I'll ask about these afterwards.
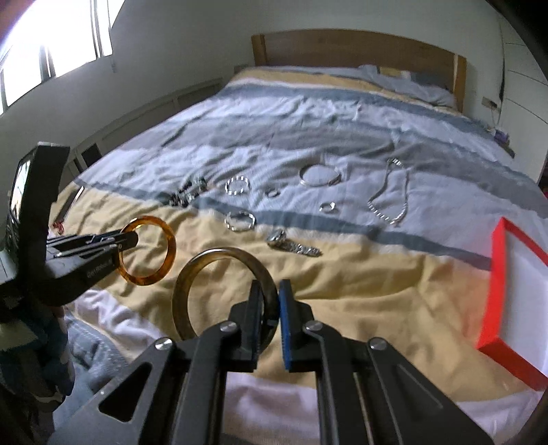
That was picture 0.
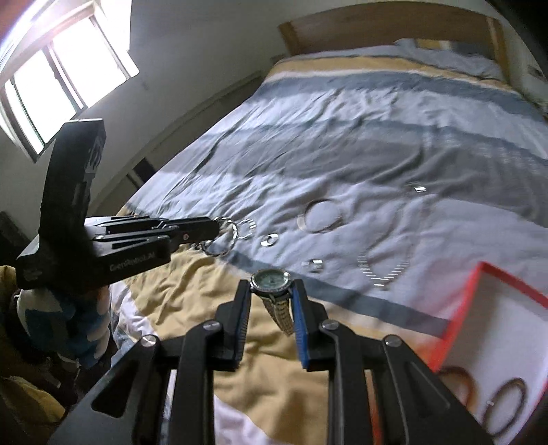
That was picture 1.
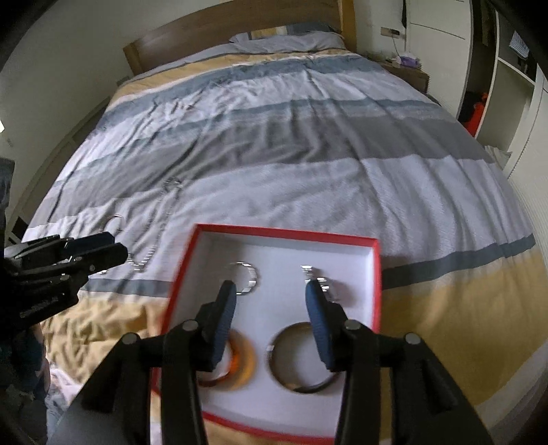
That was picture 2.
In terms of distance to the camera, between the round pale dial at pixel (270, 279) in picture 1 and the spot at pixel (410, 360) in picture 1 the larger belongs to the round pale dial at pixel (270, 279) in picture 1.
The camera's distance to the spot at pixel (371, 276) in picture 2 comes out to 196 mm.
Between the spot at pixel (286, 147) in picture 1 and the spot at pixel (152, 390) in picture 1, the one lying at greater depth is the spot at pixel (286, 147) in picture 1.
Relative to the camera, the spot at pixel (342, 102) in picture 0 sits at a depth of 718 mm.
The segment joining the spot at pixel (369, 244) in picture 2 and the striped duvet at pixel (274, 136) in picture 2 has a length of 271 mm.
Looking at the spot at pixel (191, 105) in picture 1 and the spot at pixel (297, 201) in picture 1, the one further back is the spot at pixel (191, 105) in picture 1.
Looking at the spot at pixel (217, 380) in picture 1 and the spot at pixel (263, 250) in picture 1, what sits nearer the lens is the spot at pixel (217, 380) in picture 1.
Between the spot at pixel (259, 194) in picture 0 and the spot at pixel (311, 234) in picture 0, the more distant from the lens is the spot at pixel (259, 194) in picture 0.
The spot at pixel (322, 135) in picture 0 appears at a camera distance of 438 mm.
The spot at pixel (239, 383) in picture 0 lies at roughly 130 mm from the camera.
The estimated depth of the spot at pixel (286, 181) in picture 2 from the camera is 294 mm.
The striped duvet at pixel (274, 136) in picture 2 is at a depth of 367 mm.
